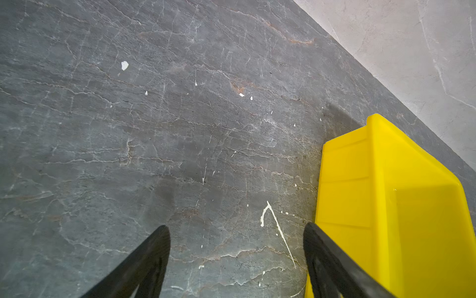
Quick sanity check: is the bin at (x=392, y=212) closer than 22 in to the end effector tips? yes
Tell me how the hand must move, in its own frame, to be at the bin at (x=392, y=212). 9.5 in to the right, 4.6 in down, 4.8 in forward
